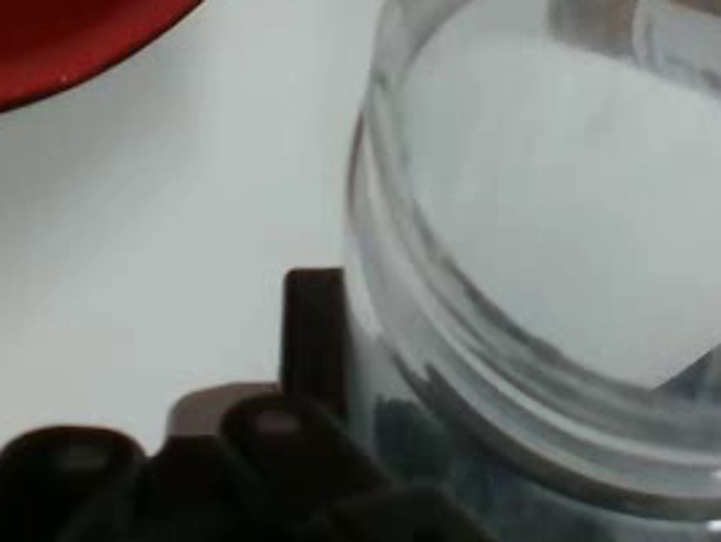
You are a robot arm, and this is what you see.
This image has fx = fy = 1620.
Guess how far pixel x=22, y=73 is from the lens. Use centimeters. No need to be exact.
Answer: 24 centimeters
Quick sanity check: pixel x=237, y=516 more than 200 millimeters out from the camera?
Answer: no
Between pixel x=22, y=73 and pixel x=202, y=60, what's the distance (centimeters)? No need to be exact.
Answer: 12 centimeters
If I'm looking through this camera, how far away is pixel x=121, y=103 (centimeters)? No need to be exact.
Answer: 34 centimeters
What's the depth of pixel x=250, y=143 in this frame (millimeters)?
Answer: 379 millimeters
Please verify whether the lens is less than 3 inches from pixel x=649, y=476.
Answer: no
